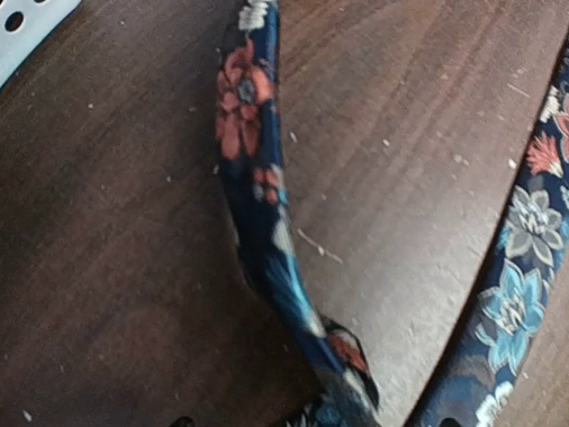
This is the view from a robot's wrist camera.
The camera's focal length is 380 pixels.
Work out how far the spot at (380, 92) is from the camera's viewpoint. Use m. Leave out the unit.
0.136
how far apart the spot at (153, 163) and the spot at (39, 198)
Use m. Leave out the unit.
0.046
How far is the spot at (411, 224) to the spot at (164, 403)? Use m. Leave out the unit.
0.108
